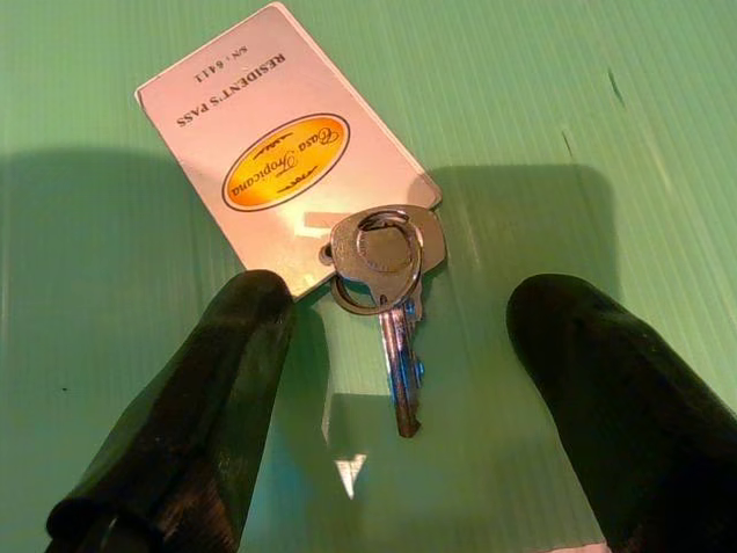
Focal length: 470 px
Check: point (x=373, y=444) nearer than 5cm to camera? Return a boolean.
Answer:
False
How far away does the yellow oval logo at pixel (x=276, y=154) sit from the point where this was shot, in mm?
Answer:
120mm
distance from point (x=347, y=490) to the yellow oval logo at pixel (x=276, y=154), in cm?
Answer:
8.1cm
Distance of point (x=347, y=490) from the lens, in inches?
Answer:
3.9in
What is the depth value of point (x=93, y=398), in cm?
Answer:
11.4cm
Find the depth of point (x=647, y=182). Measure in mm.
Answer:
110mm
